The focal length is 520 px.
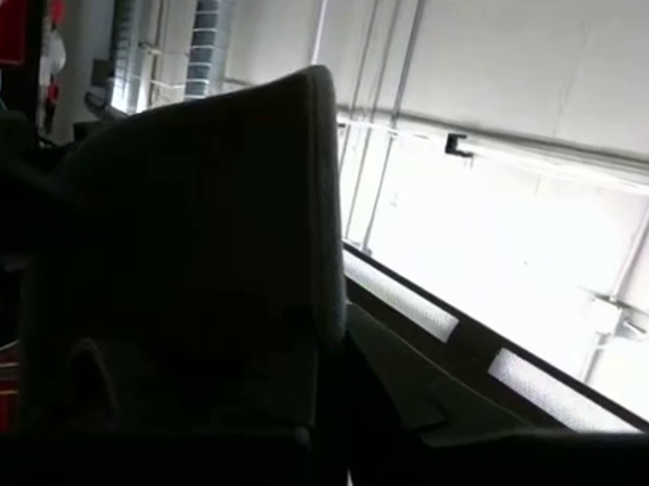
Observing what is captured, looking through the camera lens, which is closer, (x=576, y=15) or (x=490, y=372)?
(x=490, y=372)

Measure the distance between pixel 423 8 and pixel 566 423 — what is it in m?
2.366

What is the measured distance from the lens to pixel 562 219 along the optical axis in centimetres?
218.9

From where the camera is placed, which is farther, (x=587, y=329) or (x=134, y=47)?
(x=134, y=47)

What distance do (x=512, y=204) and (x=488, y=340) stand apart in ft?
3.970

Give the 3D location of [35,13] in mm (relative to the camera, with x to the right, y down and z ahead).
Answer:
(-2234, -1783, 3729)

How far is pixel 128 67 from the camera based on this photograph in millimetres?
4704

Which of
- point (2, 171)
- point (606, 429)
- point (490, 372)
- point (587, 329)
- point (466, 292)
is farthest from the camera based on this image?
point (466, 292)

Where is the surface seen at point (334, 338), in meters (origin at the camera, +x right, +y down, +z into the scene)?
(0.001, 0.017, 0.091)

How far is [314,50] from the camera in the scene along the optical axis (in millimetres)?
3459

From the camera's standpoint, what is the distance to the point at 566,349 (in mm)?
2145

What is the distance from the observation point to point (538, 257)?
225.5cm

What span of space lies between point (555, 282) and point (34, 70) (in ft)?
12.797

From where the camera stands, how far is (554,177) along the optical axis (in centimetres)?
222.8

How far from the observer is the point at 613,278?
2.041m

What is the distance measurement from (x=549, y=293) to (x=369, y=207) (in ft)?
3.689

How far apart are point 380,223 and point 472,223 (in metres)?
0.585

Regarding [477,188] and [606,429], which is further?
[477,188]

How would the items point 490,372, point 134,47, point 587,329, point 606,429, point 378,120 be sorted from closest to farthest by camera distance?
point 606,429 → point 490,372 → point 587,329 → point 378,120 → point 134,47

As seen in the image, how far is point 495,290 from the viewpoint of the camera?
2.387m

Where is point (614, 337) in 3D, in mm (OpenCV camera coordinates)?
(1071, 349, 2027)

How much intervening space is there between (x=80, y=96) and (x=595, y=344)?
463.2cm

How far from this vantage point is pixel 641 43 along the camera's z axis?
6.616 ft
